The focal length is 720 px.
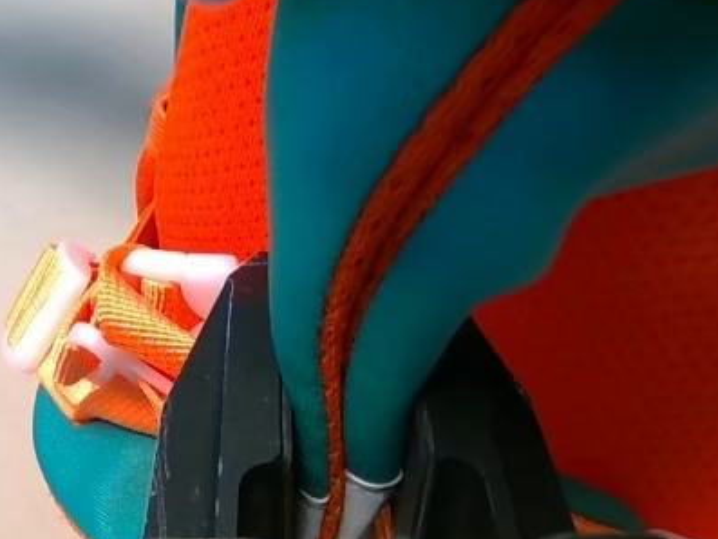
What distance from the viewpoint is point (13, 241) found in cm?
26.5

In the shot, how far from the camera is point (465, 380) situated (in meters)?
0.090

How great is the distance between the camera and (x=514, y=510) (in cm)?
7.5

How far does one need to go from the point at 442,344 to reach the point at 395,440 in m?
0.015

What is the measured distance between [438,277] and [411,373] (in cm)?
1.5

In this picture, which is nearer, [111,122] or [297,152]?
[297,152]

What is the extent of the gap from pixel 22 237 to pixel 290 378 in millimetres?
224

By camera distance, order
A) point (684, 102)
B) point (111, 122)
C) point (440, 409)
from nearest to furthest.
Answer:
point (684, 102) → point (440, 409) → point (111, 122)

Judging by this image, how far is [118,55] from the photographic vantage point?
374 millimetres

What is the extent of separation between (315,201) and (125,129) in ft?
0.946

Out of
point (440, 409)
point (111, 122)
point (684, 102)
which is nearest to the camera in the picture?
point (684, 102)

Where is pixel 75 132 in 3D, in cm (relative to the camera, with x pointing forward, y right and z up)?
(32.1, -13.4, 6.5)

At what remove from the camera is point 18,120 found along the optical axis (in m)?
0.321

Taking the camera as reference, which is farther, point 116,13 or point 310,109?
point 116,13

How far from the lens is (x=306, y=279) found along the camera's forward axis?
75 mm

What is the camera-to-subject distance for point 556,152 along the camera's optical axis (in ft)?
0.207

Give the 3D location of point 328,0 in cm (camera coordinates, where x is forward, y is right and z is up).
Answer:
(6.0, -0.3, 2.3)

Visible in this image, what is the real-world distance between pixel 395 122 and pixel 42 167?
0.280 meters

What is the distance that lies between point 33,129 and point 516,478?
30.7 cm

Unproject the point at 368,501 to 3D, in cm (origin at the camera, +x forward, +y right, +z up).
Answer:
(9.3, 0.1, -2.9)

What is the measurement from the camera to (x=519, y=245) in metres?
0.070

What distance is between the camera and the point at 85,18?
0.396m
